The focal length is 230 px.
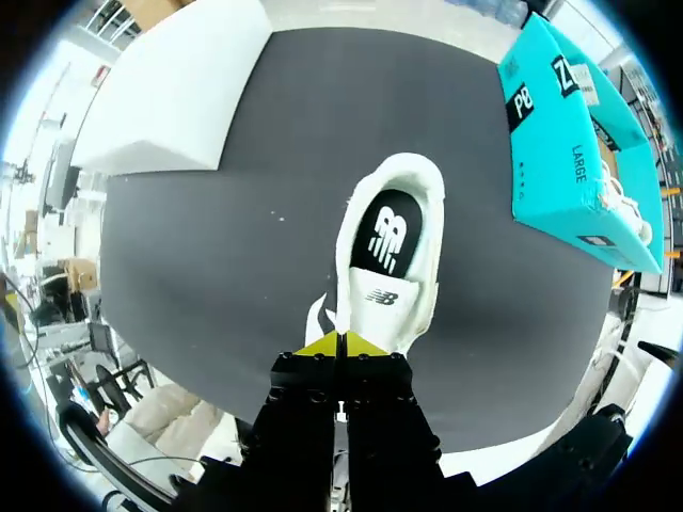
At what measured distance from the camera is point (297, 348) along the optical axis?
0.265 metres

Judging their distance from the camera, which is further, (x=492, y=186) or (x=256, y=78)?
(x=256, y=78)

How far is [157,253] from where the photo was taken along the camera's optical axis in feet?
0.942

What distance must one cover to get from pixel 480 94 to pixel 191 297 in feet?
1.753

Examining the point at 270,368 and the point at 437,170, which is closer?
the point at 437,170

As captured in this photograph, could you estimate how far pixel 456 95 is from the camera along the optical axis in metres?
0.236

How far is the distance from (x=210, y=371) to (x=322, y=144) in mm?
380

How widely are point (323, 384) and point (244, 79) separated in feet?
1.287

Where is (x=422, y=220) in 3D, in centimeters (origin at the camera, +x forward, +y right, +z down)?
(20.0, 7.3, -2.9)

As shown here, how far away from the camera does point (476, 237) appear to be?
242 millimetres

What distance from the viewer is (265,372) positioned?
10.76 inches

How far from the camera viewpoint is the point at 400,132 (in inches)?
9.70

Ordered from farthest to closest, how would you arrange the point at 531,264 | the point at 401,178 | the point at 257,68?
the point at 257,68 > the point at 531,264 > the point at 401,178

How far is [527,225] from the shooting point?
23.3 centimetres

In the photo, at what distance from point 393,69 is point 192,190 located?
1.130ft

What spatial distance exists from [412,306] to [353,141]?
20.0 cm

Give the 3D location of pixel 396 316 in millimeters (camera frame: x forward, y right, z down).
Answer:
(165, 40, 49)

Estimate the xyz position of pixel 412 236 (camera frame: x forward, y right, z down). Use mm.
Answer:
(207, 65, -15)

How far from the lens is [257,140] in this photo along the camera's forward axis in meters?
0.263

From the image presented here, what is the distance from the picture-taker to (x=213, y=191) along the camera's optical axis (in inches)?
10.68

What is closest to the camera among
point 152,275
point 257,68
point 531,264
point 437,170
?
point 437,170

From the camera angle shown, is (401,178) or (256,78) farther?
(256,78)

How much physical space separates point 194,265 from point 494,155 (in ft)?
1.470
